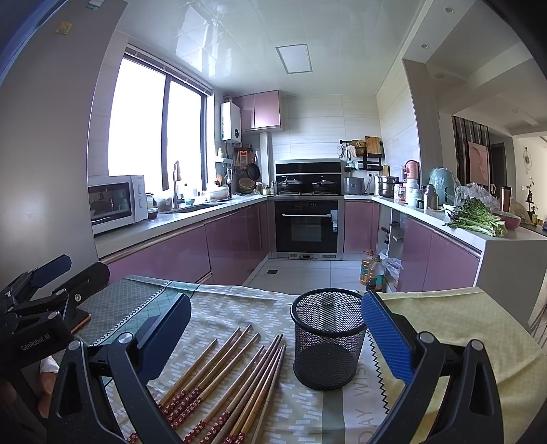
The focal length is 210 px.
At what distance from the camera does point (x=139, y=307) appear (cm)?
35.7 centimeters.

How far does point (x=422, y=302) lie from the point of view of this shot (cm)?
31.6 centimeters.

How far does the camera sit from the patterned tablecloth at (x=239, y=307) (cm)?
37.3 centimeters.

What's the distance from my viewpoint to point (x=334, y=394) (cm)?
18.2 centimeters.

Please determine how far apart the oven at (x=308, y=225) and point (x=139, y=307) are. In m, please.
2.225 meters.

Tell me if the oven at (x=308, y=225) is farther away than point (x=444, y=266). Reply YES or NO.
YES.

